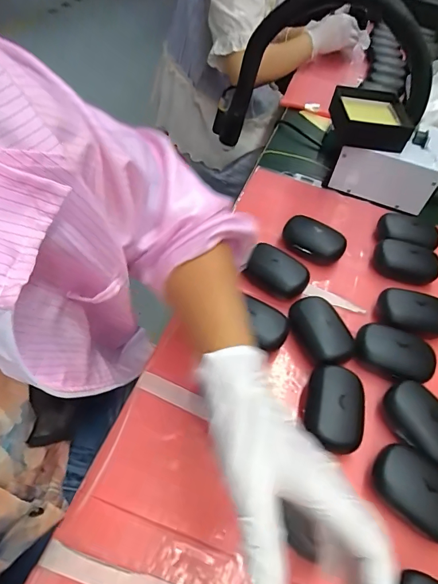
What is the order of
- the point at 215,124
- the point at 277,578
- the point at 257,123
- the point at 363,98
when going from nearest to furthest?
1. the point at 277,578
2. the point at 363,98
3. the point at 215,124
4. the point at 257,123

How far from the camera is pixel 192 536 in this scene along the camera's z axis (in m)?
0.325

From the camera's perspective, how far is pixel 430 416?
0.377 meters

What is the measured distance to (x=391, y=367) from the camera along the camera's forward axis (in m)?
0.430

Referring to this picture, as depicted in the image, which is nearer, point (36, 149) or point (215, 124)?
point (36, 149)

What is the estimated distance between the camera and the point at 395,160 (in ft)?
1.933

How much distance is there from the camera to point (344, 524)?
20.9 centimetres

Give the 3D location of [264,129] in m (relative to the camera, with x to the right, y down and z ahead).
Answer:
(0.131, -0.470, 1.123)

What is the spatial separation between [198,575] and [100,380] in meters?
0.178

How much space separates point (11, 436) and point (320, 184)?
597mm

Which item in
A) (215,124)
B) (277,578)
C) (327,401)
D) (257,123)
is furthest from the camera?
(257,123)

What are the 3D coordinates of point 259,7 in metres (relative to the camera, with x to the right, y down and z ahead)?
(0.088, -0.609, 0.828)

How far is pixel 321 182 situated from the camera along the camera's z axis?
0.676 meters

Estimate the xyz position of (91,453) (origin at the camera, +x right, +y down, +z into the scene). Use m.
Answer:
(-0.139, 0.176, 0.421)

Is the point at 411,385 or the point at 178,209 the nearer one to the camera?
the point at 178,209

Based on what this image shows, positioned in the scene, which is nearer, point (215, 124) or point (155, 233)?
point (155, 233)

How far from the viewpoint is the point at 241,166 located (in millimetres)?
1137

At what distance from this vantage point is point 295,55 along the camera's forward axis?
99.3cm

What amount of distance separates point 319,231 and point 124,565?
428 mm

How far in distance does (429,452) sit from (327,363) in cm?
12.2

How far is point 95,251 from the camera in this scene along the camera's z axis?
262 mm

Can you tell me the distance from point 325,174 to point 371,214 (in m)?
0.114

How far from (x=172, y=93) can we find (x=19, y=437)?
3.595 ft
